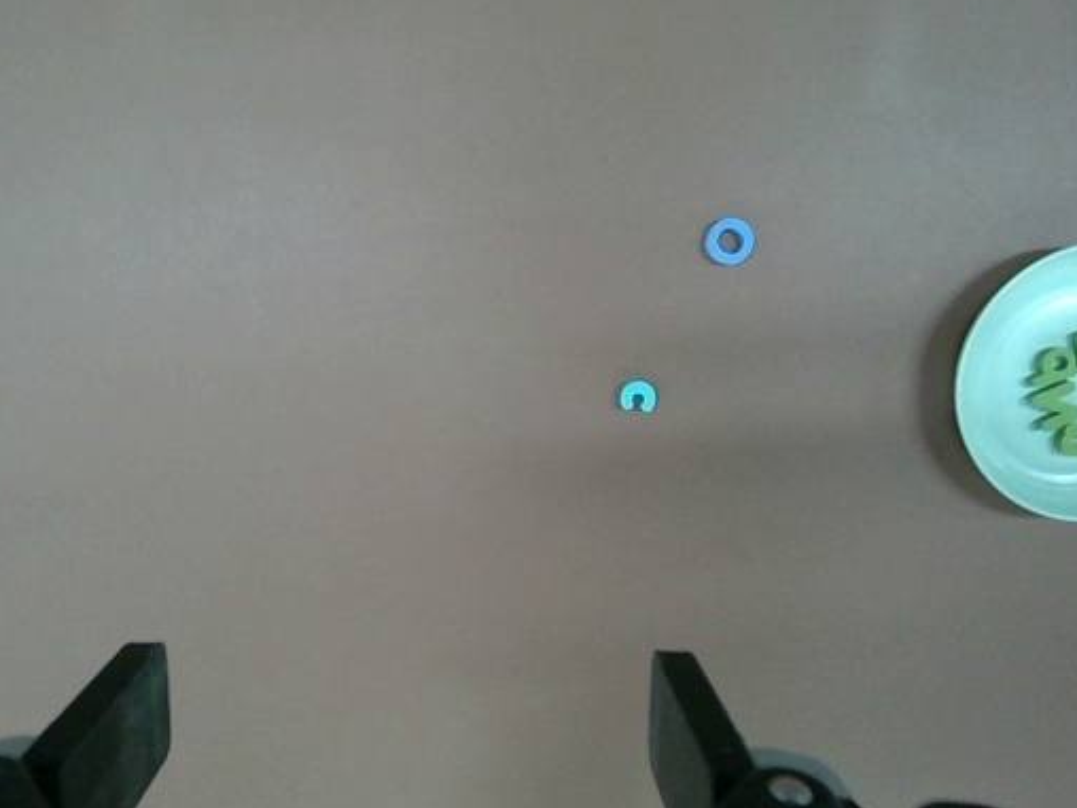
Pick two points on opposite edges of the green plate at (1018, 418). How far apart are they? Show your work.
Physical size ≈ 18.5 cm
Edges: (1045, 257), (1045, 516)
Size in pixels = 516 - 257 = 259 px
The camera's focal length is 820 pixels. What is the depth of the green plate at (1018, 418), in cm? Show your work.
Depth = focal length · physical size / size in pixels = 820 · 18.5 / 259 = 58.6 cm
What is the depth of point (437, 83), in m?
0.580
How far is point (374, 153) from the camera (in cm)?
58.7
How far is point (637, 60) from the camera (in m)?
0.575
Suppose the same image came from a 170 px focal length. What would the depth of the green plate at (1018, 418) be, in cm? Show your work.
Depth = focal length · physical size / size in pixels = 170 · 18.5 / 259 = 12.1 cm
